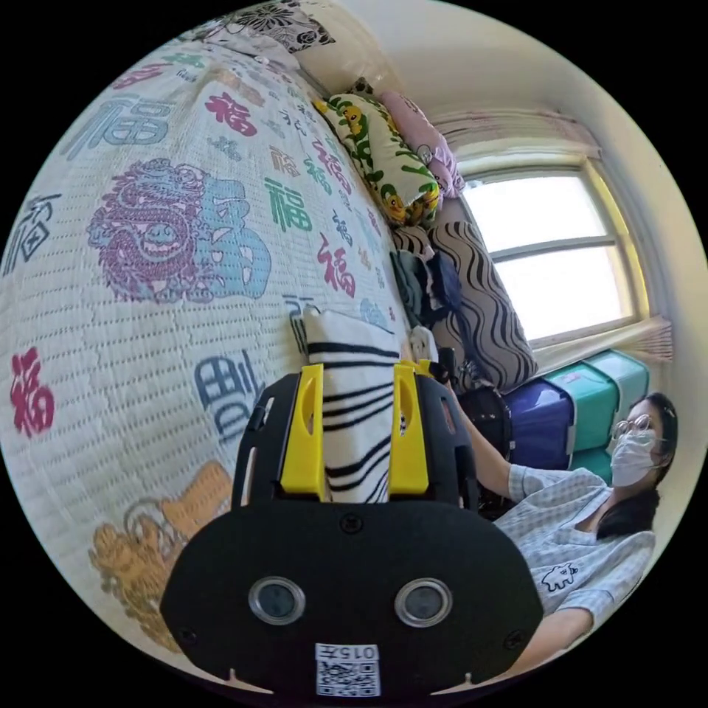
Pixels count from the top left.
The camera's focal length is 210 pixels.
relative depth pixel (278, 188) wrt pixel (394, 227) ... -92.2cm
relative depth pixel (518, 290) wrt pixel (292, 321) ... 114.3cm
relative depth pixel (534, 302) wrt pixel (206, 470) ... 122.0cm
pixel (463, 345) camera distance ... 116.4cm
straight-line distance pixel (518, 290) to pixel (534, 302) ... 17.9cm
